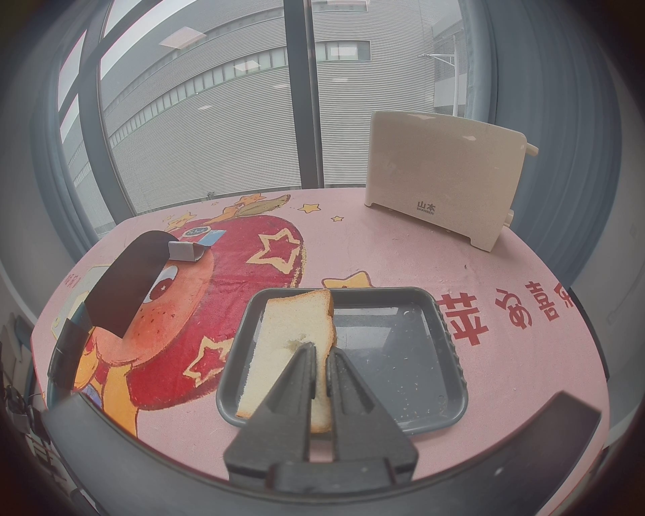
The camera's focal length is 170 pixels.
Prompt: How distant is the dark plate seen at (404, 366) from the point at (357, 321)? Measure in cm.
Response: 4.9 cm

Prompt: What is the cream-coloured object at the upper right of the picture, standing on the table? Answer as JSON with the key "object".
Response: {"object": "toaster"}

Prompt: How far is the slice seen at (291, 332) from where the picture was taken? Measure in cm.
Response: 9.6 cm

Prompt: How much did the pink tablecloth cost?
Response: The photo can't show what the tablecloth cost, so I can't tell.

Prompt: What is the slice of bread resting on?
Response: The slice of bread is on a dark grey tray.

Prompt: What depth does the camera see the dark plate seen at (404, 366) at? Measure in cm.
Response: 10.3 cm

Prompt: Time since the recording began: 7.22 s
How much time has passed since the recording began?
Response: 7.22 s

